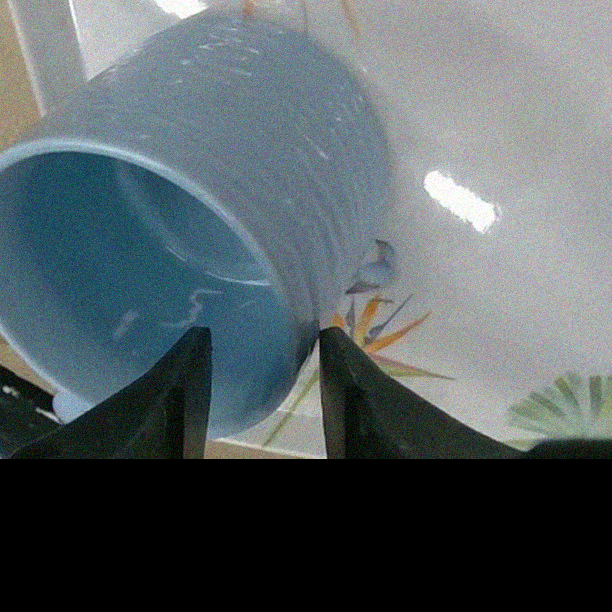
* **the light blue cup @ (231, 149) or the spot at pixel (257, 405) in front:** The light blue cup @ (231, 149)
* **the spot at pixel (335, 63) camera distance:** 18.3 centimetres
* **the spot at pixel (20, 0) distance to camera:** 18.5 centimetres
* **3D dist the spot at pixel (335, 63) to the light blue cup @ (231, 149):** 6.9 centimetres
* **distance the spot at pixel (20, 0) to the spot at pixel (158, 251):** 9.1 centimetres
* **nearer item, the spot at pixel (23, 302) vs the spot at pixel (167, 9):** The spot at pixel (23, 302)
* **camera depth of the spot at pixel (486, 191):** 19.4 centimetres
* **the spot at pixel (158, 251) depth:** 20.4 centimetres
